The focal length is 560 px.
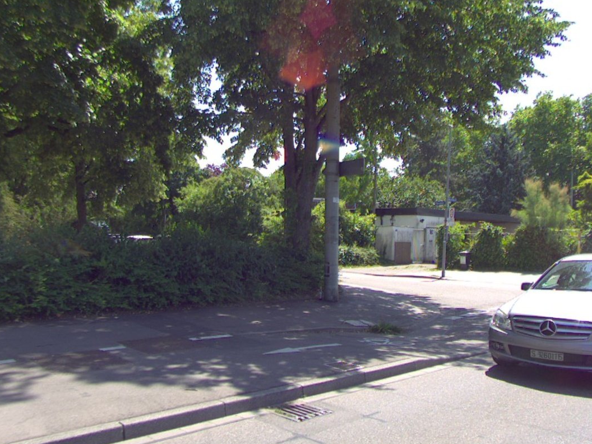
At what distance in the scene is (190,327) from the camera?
842 centimetres

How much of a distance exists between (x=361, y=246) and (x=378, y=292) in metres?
16.9

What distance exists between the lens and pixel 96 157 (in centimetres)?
1610

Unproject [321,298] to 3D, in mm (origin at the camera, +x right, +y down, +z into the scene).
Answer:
(580, 1739, 13104)

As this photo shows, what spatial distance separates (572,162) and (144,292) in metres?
75.6

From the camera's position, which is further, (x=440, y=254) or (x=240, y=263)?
(x=440, y=254)

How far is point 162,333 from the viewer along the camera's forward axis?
25.6 ft

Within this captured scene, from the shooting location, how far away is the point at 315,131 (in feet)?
48.6

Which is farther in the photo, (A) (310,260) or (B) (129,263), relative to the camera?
(A) (310,260)

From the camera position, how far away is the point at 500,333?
707cm

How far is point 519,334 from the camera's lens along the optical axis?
6809 millimetres

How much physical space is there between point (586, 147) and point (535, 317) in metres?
74.2

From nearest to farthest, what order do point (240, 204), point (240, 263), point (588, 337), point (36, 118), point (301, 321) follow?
point (588, 337) → point (301, 321) → point (240, 263) → point (36, 118) → point (240, 204)

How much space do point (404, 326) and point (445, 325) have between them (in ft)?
2.75

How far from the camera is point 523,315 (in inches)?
271

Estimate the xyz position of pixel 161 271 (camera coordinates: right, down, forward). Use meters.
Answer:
(-2.55, 0.89, 10.33)

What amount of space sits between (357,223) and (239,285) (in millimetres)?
23297

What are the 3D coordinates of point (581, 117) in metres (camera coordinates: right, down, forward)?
(39.23, -13.84, 81.51)

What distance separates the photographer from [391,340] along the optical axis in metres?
8.74

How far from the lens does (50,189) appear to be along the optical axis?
86.1ft

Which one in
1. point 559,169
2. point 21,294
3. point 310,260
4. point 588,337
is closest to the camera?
point 588,337

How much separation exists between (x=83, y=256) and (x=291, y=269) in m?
5.24

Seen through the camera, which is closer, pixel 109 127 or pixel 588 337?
pixel 588 337
